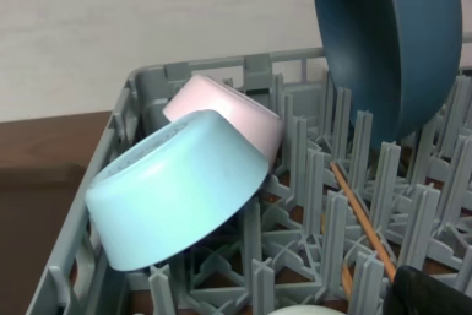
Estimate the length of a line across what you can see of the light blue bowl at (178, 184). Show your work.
Real size ≈ 10.0 cm
Edges: (100, 237), (245, 140)
Size in the image = √((245 − 100)² + (237 − 140)²) = 174 px
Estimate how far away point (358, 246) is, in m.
0.295
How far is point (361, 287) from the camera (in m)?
0.200
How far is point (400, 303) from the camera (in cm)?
9.0
